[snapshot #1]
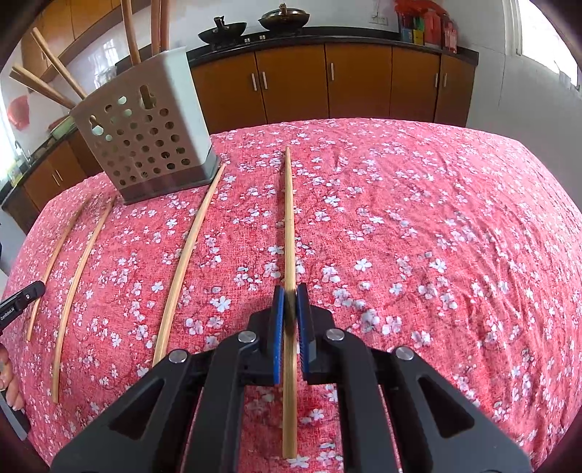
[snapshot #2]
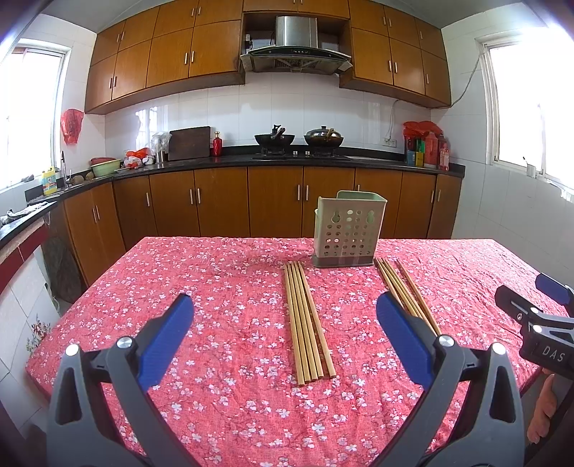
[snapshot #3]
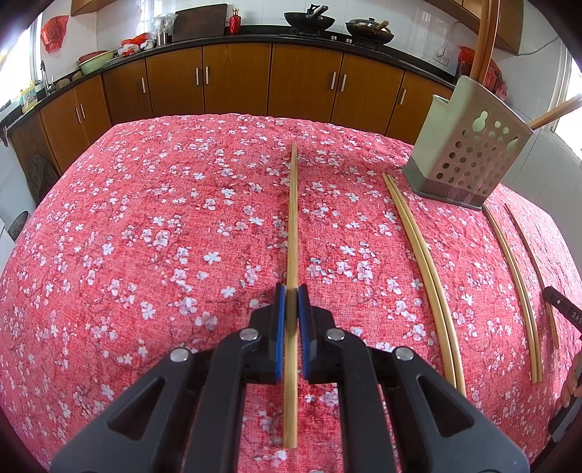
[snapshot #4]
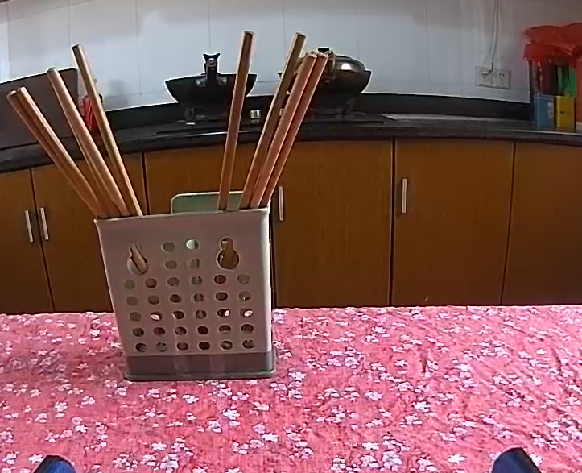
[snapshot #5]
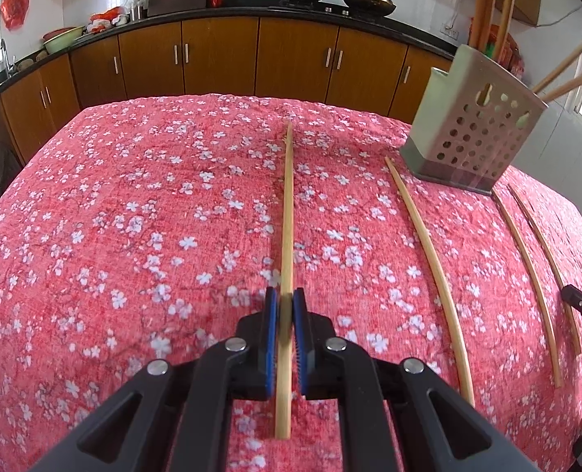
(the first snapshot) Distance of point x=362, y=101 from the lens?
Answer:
The depth of point x=362, y=101 is 1157 mm.
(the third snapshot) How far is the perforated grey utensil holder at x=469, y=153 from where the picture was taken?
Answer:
The perforated grey utensil holder at x=469, y=153 is at a depth of 165 mm.
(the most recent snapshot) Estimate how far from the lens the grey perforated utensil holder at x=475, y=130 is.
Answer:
Seen from the camera, the grey perforated utensil holder at x=475, y=130 lies at a depth of 176 mm.
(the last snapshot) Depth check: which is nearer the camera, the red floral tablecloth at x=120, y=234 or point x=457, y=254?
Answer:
Of point x=457, y=254 and the red floral tablecloth at x=120, y=234, the one nearer the lens is the red floral tablecloth at x=120, y=234.
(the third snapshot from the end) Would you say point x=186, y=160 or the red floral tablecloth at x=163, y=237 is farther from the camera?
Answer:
Of point x=186, y=160 and the red floral tablecloth at x=163, y=237, the one with the larger depth is point x=186, y=160.
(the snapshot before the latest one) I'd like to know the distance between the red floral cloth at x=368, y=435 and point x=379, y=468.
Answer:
The estimated distance from point x=379, y=468 to the red floral cloth at x=368, y=435 is 36 mm.
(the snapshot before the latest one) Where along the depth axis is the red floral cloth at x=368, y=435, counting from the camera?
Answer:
The red floral cloth at x=368, y=435 lies at roughly 325 mm from the camera.
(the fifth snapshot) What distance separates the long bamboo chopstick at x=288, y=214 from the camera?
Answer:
The distance from the camera to the long bamboo chopstick at x=288, y=214 is 166 mm.
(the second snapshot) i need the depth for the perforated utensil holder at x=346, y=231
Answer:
The perforated utensil holder at x=346, y=231 is at a depth of 412 mm.
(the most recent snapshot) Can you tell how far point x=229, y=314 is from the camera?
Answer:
The estimated depth of point x=229, y=314 from the camera is 122 mm.
